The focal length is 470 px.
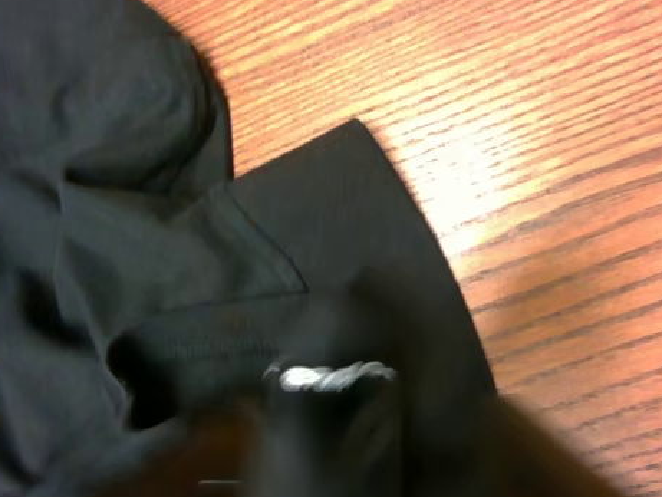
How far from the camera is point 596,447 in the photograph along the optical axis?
0.523ft

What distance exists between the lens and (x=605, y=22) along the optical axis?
15.7 cm

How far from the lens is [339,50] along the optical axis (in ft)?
0.616

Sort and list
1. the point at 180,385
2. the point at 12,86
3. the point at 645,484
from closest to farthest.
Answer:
the point at 645,484 < the point at 180,385 < the point at 12,86

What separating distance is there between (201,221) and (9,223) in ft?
0.350

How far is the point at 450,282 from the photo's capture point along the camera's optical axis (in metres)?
0.174

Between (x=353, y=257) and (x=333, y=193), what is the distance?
1.07 inches

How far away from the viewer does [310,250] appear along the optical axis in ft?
0.626

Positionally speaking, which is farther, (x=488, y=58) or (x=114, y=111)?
(x=114, y=111)

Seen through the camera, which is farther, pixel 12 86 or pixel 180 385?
pixel 12 86

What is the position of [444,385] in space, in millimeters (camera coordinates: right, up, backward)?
(43, -52, -173)

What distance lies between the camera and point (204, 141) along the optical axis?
0.677 feet

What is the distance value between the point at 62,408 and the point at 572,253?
0.234 meters

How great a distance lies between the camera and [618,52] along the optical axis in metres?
0.156

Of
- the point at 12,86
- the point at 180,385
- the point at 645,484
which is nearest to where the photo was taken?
the point at 645,484

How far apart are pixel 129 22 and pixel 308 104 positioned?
0.096 meters

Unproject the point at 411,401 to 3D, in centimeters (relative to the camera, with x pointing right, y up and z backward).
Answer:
(3.1, -5.9, -17.7)

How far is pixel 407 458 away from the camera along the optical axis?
0.177m

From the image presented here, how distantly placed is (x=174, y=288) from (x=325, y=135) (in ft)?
0.304

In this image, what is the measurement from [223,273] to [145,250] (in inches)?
1.55

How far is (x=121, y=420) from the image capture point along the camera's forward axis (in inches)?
8.32

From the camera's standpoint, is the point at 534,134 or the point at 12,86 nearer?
the point at 534,134

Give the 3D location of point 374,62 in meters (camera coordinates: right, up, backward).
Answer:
(0.017, 0.074, -0.183)
